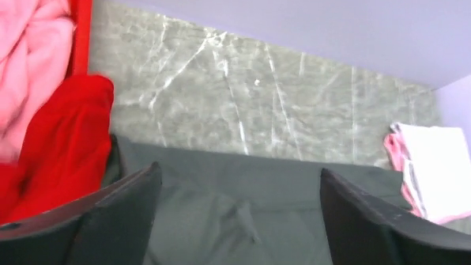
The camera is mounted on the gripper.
In the image, the sideways direction away from the grey cloth at pixel (238, 255) for the gripper is right.
toward the grey cloth at pixel (238, 255), the camera-relative depth direction for the red cloth at pixel (58, 169): farther
The photo shows the red cloth at pixel (58, 169), relative to the grey cloth at pixel (238, 255), on the left.
Vertical direction in the photo, the grey cloth at pixel (238, 255) to the red cloth at pixel (58, 169): up.
